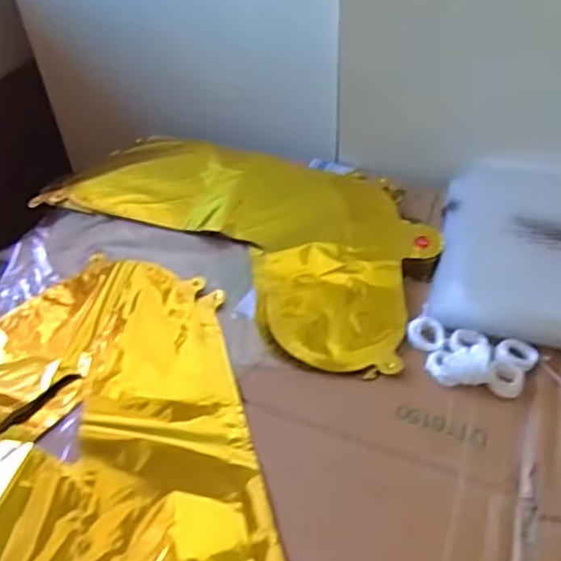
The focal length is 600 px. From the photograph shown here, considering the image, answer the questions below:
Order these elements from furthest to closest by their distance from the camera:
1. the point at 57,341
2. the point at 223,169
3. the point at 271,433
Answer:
1. the point at 223,169
2. the point at 57,341
3. the point at 271,433

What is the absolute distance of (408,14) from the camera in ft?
2.221

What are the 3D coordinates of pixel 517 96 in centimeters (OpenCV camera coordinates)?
(27.5, -21.5, 69.7)

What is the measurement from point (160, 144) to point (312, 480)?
17.80 inches

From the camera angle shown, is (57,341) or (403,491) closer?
(403,491)

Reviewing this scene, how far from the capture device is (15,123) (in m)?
1.100

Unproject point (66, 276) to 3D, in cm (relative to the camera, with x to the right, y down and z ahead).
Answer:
(-20.6, -0.4, 57.4)

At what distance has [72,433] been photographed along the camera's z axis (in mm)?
455

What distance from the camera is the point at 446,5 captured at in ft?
2.197

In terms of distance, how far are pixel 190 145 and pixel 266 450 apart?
407 millimetres

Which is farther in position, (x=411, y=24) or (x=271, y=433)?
(x=411, y=24)

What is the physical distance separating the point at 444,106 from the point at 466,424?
41.8cm

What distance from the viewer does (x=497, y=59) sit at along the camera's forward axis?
2.258 feet

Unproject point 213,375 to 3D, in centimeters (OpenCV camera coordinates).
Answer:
(-5.3, 7.5, 48.5)

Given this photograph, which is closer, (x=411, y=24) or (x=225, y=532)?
(x=225, y=532)

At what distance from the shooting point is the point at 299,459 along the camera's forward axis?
425 millimetres

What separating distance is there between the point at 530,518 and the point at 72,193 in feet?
1.725

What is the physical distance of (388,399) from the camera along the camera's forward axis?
0.463 meters

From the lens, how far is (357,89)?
0.712 metres

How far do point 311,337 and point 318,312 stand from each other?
28mm

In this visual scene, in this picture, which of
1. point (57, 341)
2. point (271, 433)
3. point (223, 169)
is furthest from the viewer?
point (223, 169)

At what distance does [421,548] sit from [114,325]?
0.293 m

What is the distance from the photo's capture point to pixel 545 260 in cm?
53.1
